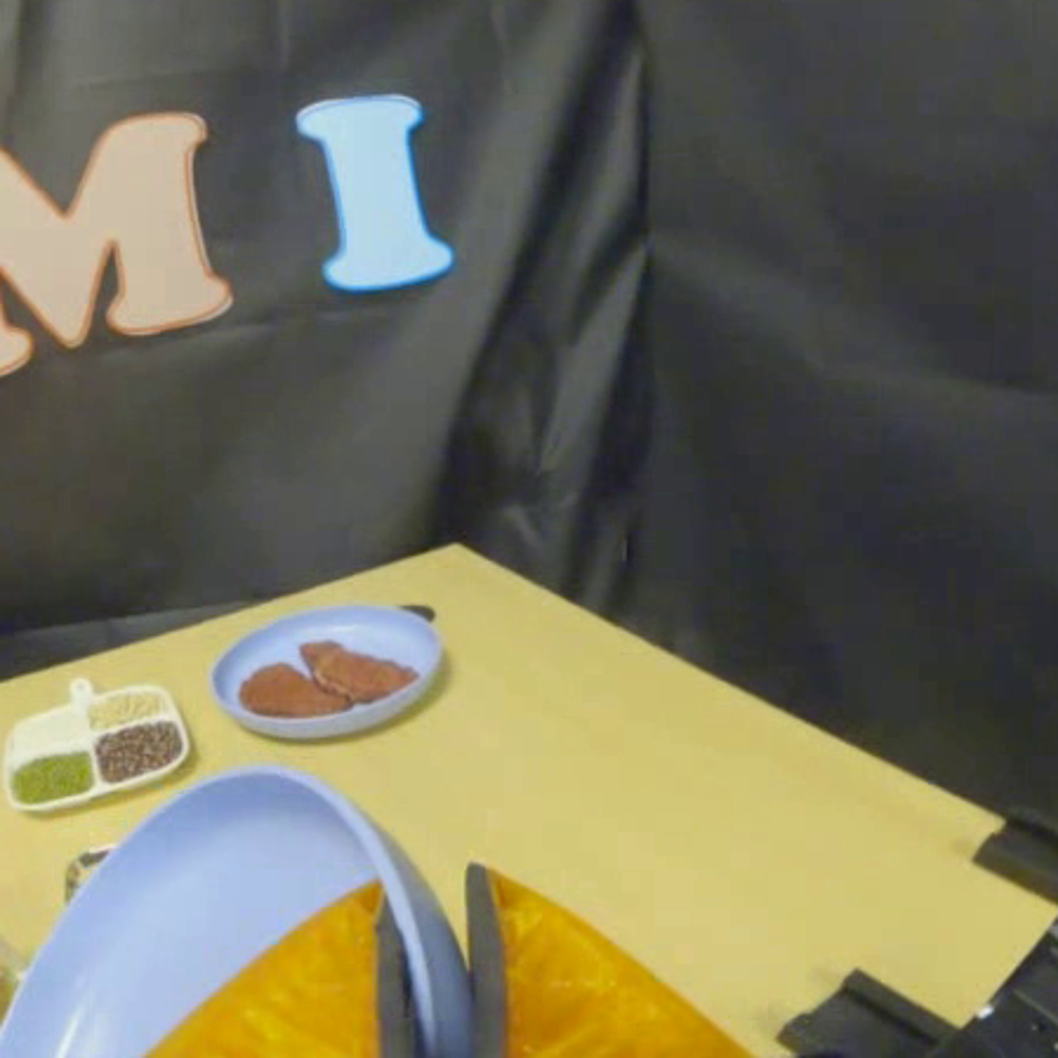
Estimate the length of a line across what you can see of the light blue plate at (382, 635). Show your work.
Actual span ~ 20.7 cm
Edge pixels: (213, 692), (441, 654)
Span in pixels = sqrt((441 - 213)**2 + (692 - 654)**2) = 231 px
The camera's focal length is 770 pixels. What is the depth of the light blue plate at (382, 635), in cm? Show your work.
Depth = focal length * actual span / span in pixels = 770 * 20.7 / 231 = 69.0 cm
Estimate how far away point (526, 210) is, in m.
0.932
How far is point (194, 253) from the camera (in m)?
0.811
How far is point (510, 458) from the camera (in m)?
1.079
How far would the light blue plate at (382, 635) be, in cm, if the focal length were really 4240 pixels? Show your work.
Depth = focal length * actual span / span in pixels = 4240 * 20.7 / 231 = 379.9 cm
